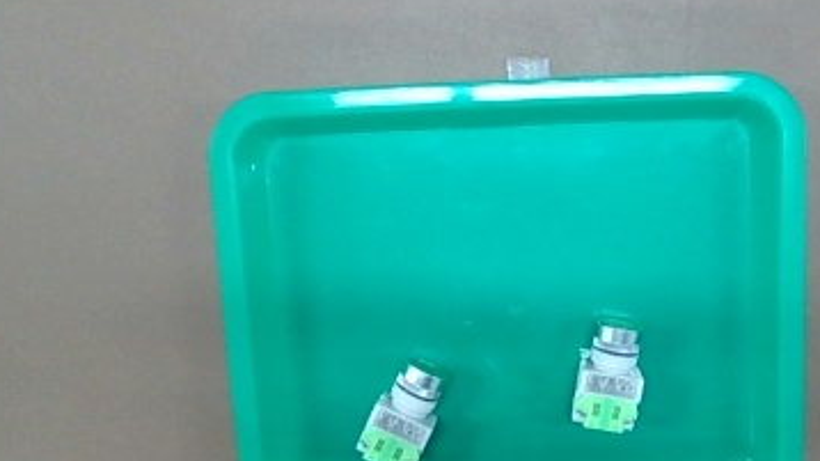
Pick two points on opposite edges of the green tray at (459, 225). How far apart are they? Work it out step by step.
Actual size ≈ 33.2 cm
Edge pixels: (225, 320), (801, 295)
Apparent size = √((801 − 225)² + (320 − 295)²) = 577 px
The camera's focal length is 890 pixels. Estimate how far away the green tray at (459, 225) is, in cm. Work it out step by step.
Depth = focal length × actual size ÷ apparent size = 890 × 33.2 ÷ 577 = 51.2 cm
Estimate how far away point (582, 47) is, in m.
0.513
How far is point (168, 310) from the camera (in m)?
0.538
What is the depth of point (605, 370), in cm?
51.0
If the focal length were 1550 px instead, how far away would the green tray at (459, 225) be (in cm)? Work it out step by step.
Depth = focal length × actual size ÷ apparent size = 1550 × 33.2 ÷ 577 = 89.2 cm
